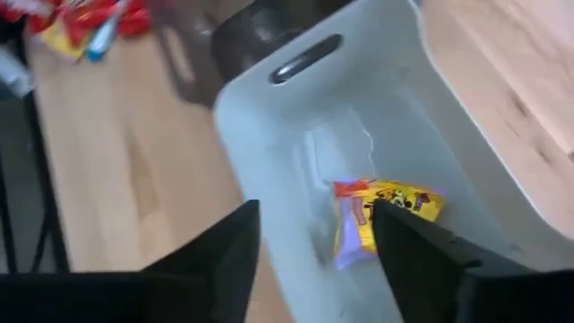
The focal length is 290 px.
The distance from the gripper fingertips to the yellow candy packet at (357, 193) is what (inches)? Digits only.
4.3
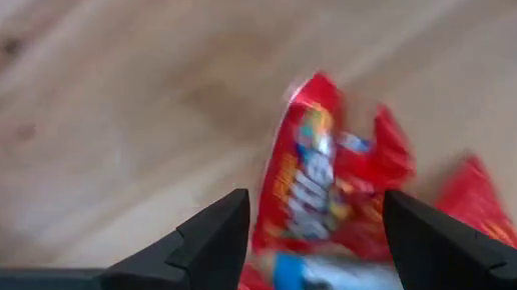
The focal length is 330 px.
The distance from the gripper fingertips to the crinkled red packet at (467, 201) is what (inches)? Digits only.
2.7
